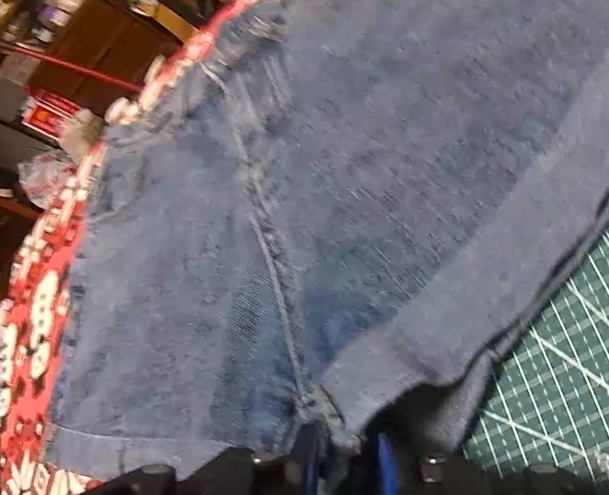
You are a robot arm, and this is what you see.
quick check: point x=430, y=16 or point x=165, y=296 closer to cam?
Point x=430, y=16
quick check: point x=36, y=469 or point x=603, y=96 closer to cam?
Point x=603, y=96
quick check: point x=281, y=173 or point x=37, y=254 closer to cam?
Point x=281, y=173
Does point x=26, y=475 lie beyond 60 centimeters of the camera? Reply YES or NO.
NO
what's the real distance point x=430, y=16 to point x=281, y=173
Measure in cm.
12.3 centimeters
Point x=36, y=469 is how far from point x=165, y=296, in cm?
24.5 centimeters
